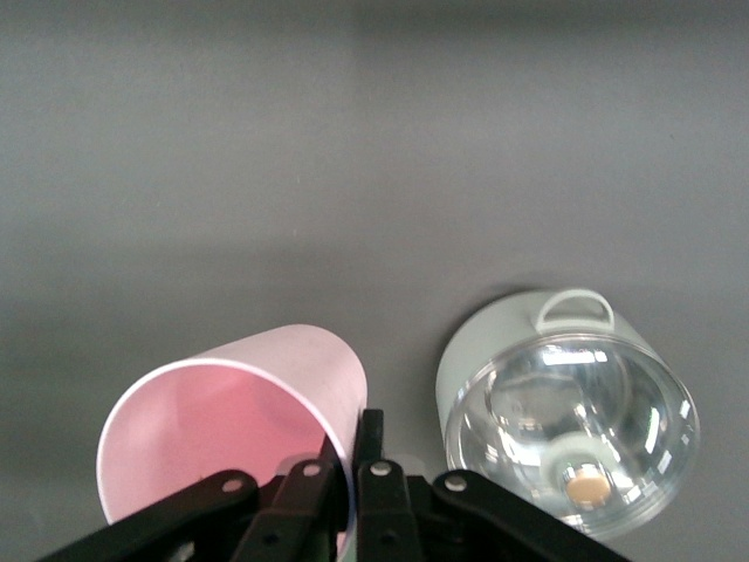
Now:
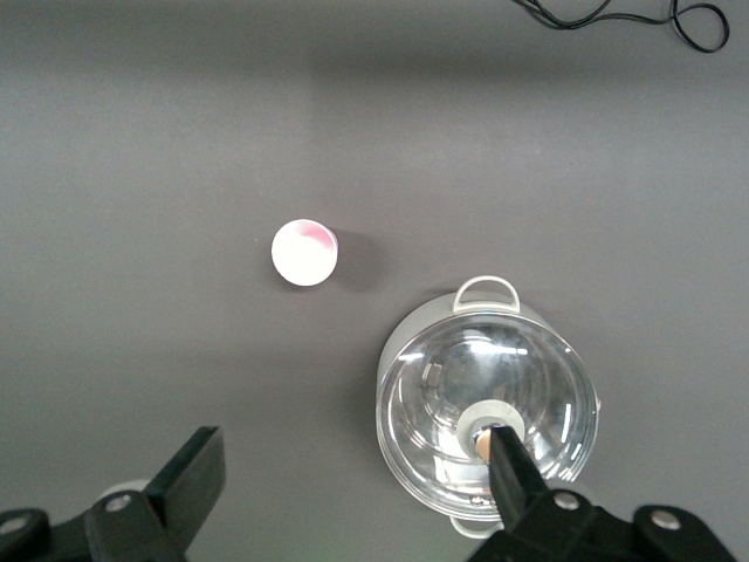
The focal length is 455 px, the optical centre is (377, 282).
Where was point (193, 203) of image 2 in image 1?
[220, 191]
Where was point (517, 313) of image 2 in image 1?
[613, 332]
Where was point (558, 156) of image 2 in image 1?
[658, 127]
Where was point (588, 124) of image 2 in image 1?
[699, 86]
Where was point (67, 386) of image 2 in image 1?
[99, 390]
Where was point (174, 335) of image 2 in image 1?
[209, 337]
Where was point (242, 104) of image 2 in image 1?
[271, 70]
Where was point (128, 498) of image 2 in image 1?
on the gripper
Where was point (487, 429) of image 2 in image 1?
[582, 472]
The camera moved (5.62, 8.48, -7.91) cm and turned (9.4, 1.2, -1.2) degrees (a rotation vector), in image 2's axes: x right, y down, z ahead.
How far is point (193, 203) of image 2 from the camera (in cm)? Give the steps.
In image 1: (220, 191)
Lens distortion: small
Without the rotation = (220, 191) rotated by (-9.4, -1.2, 1.2) degrees = (214, 263)
Parallax in y = 263 - 203 = 60 px
Pixels from centre = 263 - 282 = -19 px
Depth = (focal length · move down - pixels from centre · move ahead) / parallax = (455 · 8.48 - (-19) · (-7.91)) / 60 = (3858.4 - 150.29) / 60 = 3708.11 / 60 = 61.8 cm
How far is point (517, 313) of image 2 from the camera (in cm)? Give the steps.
In image 1: (613, 332)
Lens distortion: small
Without the rotation = (613, 332) rotated by (-9.4, -1.2, 1.2) degrees = (607, 414)
Parallax in y = 414 - 313 = 101 px
Pixels from centre = 414 - 282 = 132 px
Depth = (focal length · move down - pixels from centre · move ahead) / parallax = (455 · 8.48 - 132 · (-7.91)) / 101 = (3858.4 - (-1044.12)) / 101 = 4902.52 / 101 = 48.5 cm
